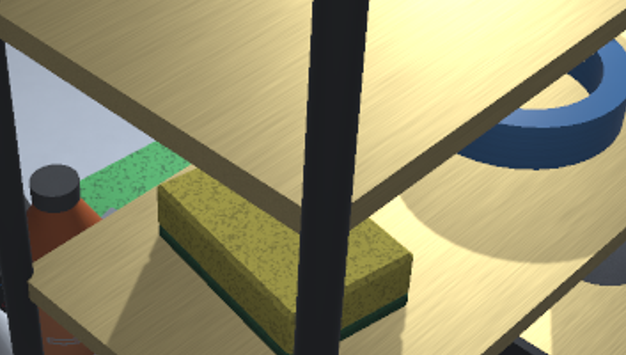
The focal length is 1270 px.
Please tell me whether the surface at (153, 343) or the surface at (229, 139) is farther from the camera. the surface at (153, 343)
Please tell me whether the surface at (566, 94) or the surface at (82, 121) is farther from the camera. the surface at (82, 121)
Please tell me whether the surface at (54, 210) or the surface at (327, 194) is farther from the camera. the surface at (54, 210)
Judging from the image, how far is the surface at (557, 347) from the surface at (229, 139) in m? 0.350 m
Estimate depth: the surface at (557, 347). Measure in m. 0.677 m
Straight-line distance, the surface at (153, 343) to the surface at (327, 194) in m? 0.176 m
Report the point-to-point distance between the surface at (54, 210) and the surface at (566, 94). Measure in m. 0.303 m
